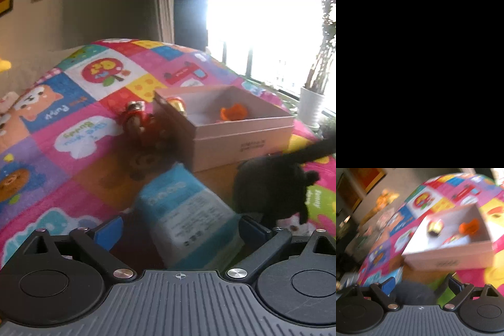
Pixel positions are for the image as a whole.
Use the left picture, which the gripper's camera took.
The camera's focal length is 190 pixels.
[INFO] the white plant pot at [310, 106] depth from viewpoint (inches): 55.6
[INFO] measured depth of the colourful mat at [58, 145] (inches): 13.5
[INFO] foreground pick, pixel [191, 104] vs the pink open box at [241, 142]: pink open box at [241, 142]
